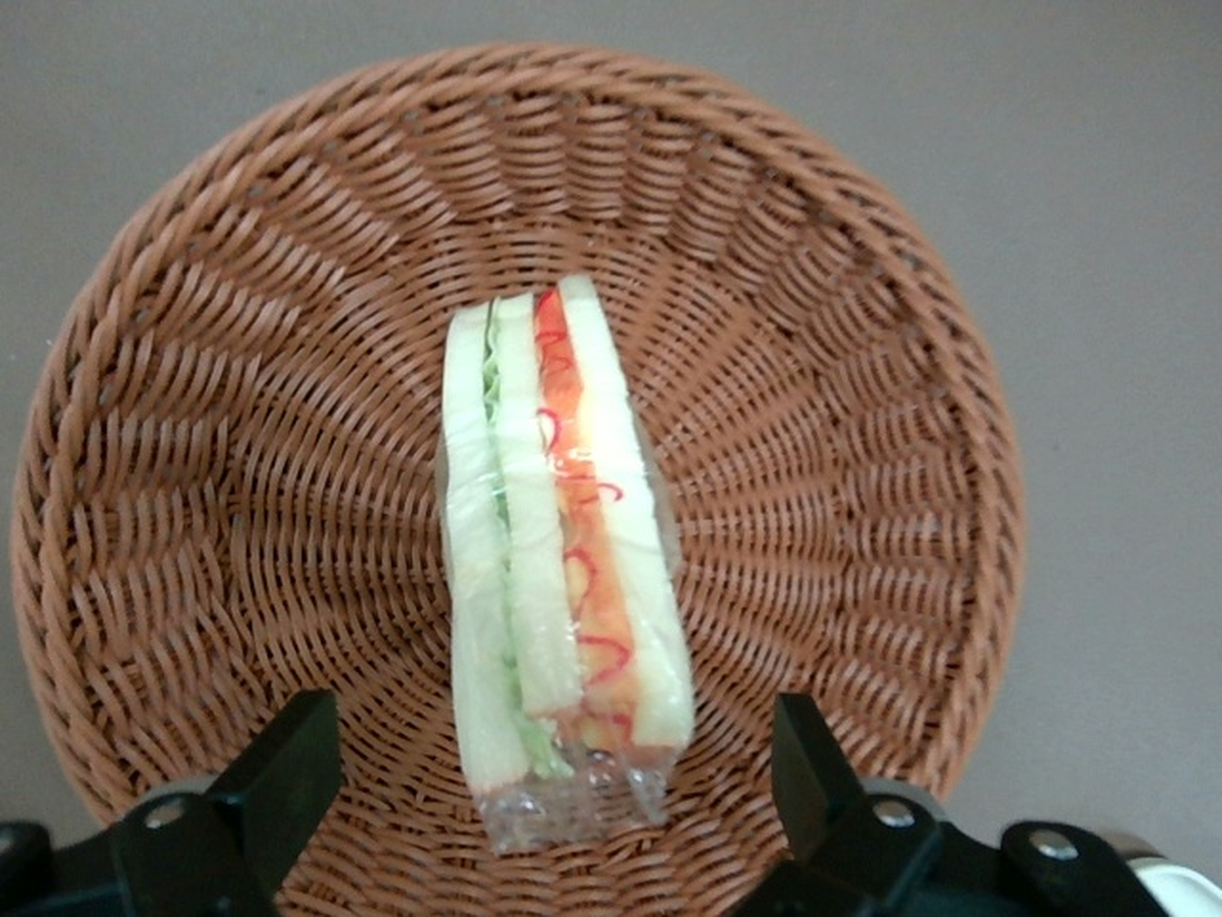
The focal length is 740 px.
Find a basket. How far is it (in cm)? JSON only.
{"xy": [193, 478], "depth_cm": 23.7}
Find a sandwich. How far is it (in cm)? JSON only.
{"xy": [556, 574], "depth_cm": 16.9}
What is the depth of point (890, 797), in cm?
11.2
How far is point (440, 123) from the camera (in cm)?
21.1
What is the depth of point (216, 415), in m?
0.237
